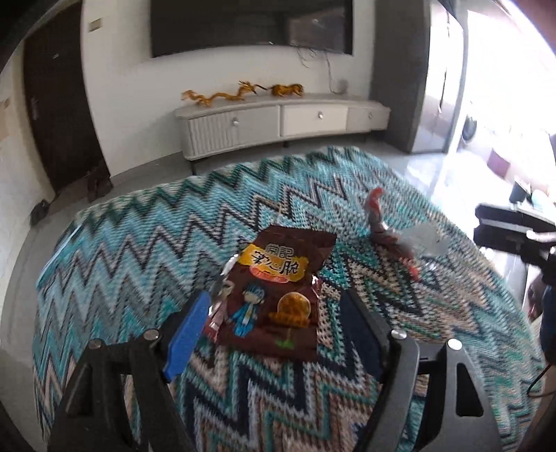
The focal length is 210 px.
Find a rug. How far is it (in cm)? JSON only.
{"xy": [132, 256], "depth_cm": 20.2}
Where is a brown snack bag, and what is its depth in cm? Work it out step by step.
Pixel: (273, 300)
Edge pixels: (231, 283), (317, 297)
Span in pixels = sqrt((317 - 231)**2 + (297 - 283)**2) = 87 px
Physical span ~ 7.2 cm
Depth = focal length * physical span / span in pixels = 210 * 7.2 / 87 = 17.4 cm
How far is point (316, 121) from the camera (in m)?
1.395
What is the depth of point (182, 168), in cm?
133.5
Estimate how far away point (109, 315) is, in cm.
14.9
